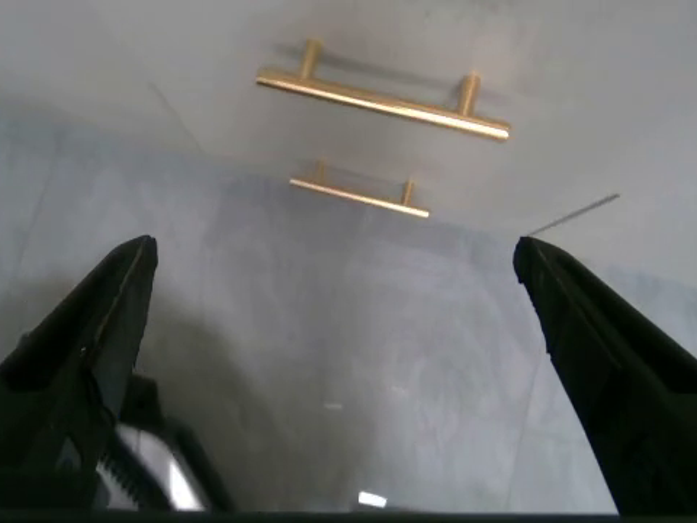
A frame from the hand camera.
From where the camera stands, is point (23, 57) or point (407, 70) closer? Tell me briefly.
Going with point (407, 70).

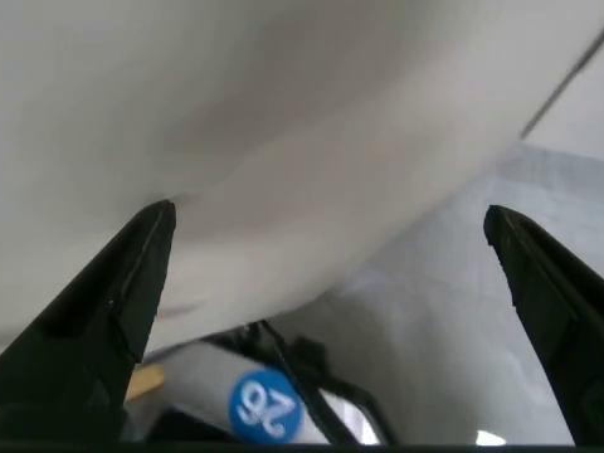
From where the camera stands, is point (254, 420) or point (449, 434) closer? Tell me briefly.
Going with point (254, 420).

